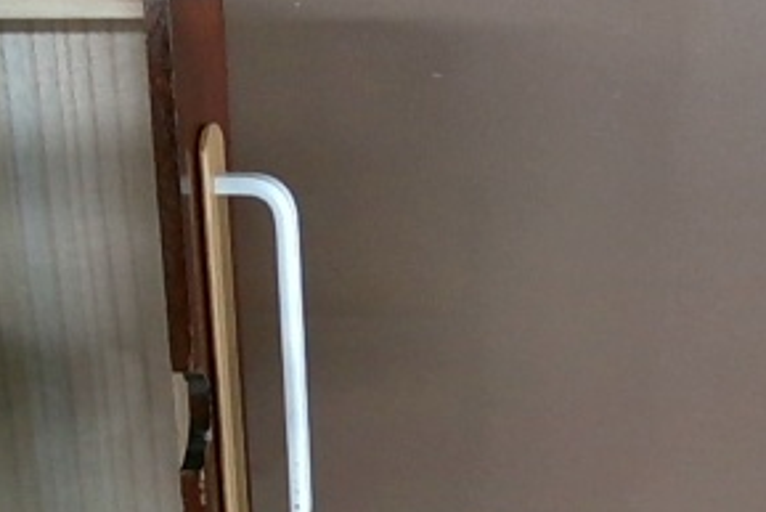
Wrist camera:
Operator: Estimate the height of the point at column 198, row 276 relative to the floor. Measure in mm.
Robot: 176
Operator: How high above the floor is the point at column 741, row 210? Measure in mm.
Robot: 0
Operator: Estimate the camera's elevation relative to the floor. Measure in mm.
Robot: 559
